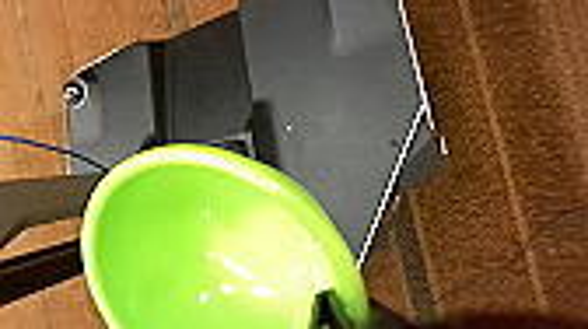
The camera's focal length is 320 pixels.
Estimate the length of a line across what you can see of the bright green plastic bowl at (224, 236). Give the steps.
Actual size: about 11.5 cm
Opposite edges: (82, 236), (341, 236)
Apparent size = 341 - 82 = 259 px
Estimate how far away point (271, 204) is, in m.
0.152
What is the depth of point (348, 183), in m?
0.422
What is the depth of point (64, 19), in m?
1.008
